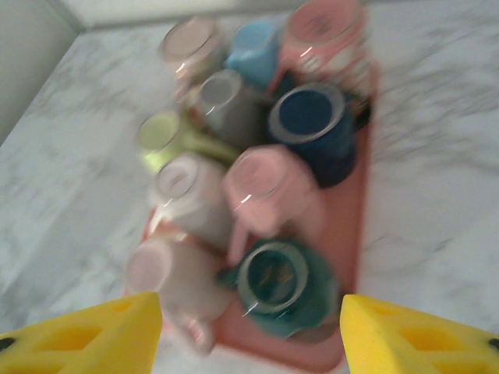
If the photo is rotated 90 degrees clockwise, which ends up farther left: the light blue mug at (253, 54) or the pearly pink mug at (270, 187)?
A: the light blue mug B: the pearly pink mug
B: the pearly pink mug
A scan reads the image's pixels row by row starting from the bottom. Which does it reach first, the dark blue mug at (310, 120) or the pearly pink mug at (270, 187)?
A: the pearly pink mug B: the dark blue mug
A: the pearly pink mug
